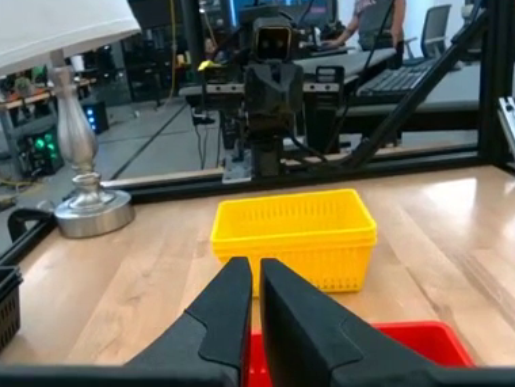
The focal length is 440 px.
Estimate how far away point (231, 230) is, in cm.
51.6
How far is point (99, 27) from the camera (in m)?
0.549
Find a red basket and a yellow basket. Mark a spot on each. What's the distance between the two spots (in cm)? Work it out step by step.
Red basket: pixel (428, 337), depth ≈ 25.4 cm
Yellow basket: pixel (325, 249), depth ≈ 41.5 cm
Difference in the image plane ≈ 4.0 cm
Depth difference = 41.5 - 25.4 = 16.1 cm
Total distance = √(difference in the image plane² + depth difference²) = √(4.0² + 16.1²) = 16.6 cm
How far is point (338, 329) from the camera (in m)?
0.068
